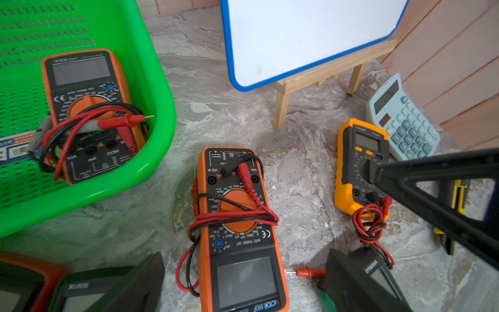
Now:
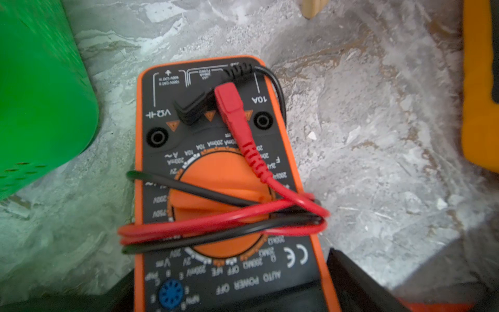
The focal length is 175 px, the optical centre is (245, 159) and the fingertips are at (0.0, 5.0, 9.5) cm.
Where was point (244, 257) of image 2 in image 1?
[247, 232]
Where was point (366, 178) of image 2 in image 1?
[296, 210]
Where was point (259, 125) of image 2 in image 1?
[253, 180]
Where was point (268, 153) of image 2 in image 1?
[257, 193]
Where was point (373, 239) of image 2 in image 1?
[298, 240]
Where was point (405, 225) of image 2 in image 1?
[311, 234]
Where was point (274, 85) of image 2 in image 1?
[259, 163]
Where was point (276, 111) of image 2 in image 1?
[260, 176]
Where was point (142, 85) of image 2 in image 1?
[204, 155]
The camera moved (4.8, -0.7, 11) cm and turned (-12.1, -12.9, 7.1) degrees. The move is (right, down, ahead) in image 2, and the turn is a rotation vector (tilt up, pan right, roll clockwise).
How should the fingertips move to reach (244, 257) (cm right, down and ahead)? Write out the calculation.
Match in image 1: (247, 232)
Lens distortion: small
Corrected for the turn = (247, 232) rotated by (12.1, 12.9, -7.1) degrees = (292, 190)
Parallax in y = 190 − 257 = -67 px
Pixels from centre = 190 − 159 = 31 px
Depth = (focal length × move down − pixels from centre × move ahead) / parallax = (175 × (-0.7) − 31 × 11) / (-67) = (-122.5 − 341) / (-67) = -463.5 / (-67) = 6.9 cm
Right of the camera ≈ 0.0 cm
Down from the camera ≈ 3.6 cm
From the fingertips = (right, down, depth) − fingertips = (0.0, 3.6, 6.9) − (0.0, 5.0, 9.5) = (0.0, -1.4, -2.6) cm
Between the fingers? no
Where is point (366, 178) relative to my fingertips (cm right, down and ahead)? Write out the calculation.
Match in image 1: (296, 210)
Lens distortion: small
Corrected for the turn = (296, 210) rotated by (12.1, 12.9, -7.1) degrees = (344, 165)
Parallax in x = 344 − 366 = -22 px
Pixels from centre = 344 − 245 = 99 px
Depth = (focal length × move right − pixels from centre × move ahead) / parallax = (175 × 4.8 − 99 × 11) / (-22) = (840 − 1089) / (-22) = -249 / (-22) = 11.3 cm
Right of the camera = (x − centre x) × depth / focal length = (366 − 245) × 11.3 / 175 = 7.8 cm
Down from the camera = (y − centre y) × depth / focal length = (178 − 159) × 11.3 / 175 = 1.2 cm
From the fingertips = (right, down, depth) − fingertips = (7.8, 1.2, 11.3) − (0.0, 5.0, 9.5) = (7.8, -3.8, 1.8) cm
Between the fingers? no
